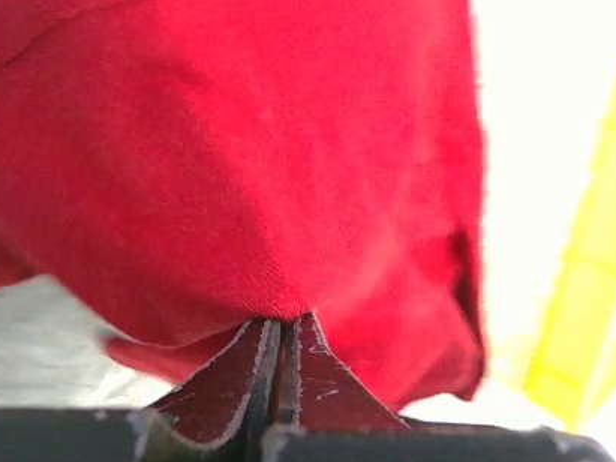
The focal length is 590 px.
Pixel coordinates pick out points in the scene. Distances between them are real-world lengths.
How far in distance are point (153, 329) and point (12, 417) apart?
132 mm

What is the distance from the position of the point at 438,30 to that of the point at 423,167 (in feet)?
0.217

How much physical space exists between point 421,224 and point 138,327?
18.3 centimetres

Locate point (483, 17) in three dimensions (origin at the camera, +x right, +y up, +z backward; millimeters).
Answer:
(94, 114, -314)

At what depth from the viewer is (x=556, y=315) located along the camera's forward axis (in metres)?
0.563

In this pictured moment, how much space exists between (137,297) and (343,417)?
96 millimetres

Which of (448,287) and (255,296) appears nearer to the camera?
(255,296)

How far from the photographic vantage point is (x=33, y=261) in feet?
0.549

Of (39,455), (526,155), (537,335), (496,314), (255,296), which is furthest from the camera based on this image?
(537,335)

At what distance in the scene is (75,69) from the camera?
152mm

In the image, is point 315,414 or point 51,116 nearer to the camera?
point 315,414

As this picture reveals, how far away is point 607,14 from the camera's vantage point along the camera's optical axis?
0.421m

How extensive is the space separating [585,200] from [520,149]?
159 mm

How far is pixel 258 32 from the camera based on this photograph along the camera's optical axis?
18.7cm

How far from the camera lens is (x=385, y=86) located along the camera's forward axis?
230mm

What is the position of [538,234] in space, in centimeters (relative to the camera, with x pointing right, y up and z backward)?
(18.9, -0.3, -47.8)

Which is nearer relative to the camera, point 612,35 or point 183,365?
point 183,365

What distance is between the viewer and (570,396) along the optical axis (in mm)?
560

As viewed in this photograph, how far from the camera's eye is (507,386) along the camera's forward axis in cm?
56.0

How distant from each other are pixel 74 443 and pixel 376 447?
0.055ft

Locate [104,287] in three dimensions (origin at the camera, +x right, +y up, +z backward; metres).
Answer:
(-0.056, -0.016, -0.161)

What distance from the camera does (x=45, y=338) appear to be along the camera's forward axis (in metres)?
0.202

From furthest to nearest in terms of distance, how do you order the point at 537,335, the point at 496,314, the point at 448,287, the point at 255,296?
1. the point at 537,335
2. the point at 496,314
3. the point at 448,287
4. the point at 255,296
